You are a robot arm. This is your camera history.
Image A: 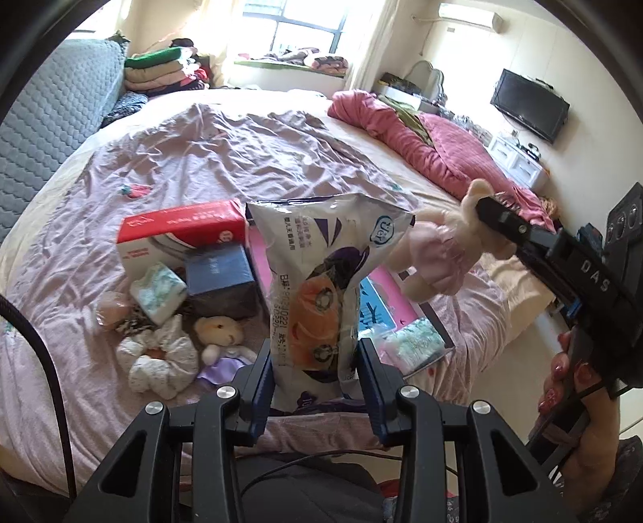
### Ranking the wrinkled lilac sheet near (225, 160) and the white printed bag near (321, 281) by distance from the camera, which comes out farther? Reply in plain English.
Looks like the wrinkled lilac sheet.

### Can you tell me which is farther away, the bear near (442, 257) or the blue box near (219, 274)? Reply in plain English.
Farther: the blue box

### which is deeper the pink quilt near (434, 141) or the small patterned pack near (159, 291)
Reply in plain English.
The pink quilt is deeper.

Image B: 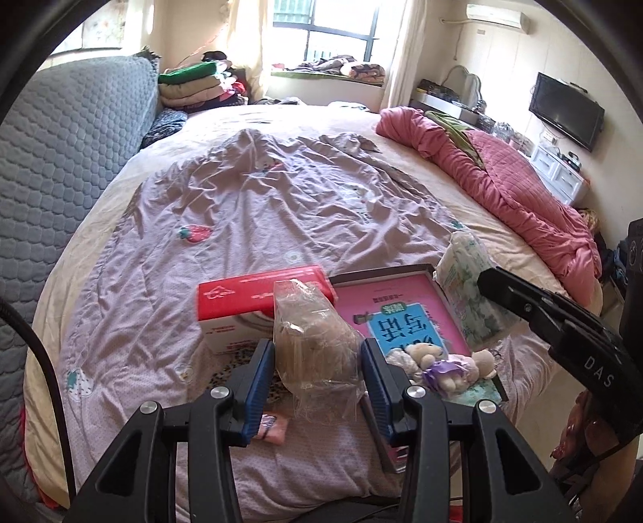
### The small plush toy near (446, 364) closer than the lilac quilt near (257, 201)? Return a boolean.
True

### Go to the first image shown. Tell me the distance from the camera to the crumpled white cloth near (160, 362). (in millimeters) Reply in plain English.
Approximately 197mm.

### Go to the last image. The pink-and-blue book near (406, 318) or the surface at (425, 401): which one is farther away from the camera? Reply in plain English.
The pink-and-blue book near (406, 318) is farther.

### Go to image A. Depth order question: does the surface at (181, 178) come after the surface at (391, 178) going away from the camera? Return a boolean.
False

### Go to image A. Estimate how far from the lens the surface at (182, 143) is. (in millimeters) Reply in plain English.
That's 527mm.

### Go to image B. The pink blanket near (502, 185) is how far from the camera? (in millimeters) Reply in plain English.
Around 696mm.

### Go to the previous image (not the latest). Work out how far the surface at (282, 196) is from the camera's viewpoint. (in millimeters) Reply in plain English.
460mm.

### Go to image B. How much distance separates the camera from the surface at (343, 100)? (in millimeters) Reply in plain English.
The camera is 2370mm from the surface at (343, 100).

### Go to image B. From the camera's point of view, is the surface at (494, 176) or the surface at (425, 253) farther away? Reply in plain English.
The surface at (494, 176) is further.

